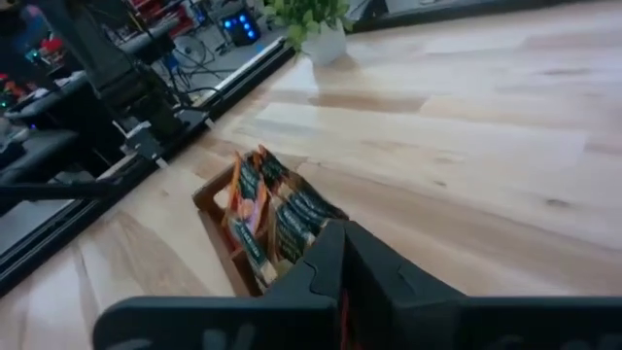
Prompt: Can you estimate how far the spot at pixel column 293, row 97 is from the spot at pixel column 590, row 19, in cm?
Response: ~36.9 centimetres

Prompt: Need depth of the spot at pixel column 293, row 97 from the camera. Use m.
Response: ~0.507 metres

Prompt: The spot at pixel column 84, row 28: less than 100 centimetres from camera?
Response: yep

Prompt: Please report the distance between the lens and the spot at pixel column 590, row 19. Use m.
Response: ~0.326 metres

